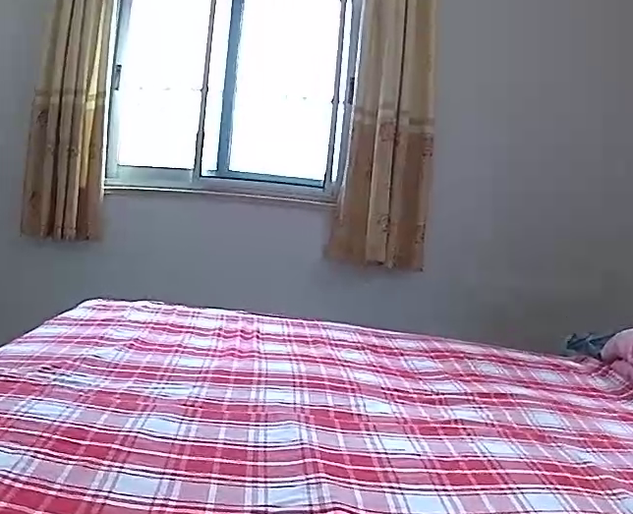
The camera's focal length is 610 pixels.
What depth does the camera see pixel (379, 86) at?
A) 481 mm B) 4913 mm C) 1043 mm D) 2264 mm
D
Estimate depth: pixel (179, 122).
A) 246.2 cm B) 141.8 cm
A
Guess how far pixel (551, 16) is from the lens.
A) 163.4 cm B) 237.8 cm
B
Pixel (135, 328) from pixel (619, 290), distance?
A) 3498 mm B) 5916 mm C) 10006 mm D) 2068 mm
D
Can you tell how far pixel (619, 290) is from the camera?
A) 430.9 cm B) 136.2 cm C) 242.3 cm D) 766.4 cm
C
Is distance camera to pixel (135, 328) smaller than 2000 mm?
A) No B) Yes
B
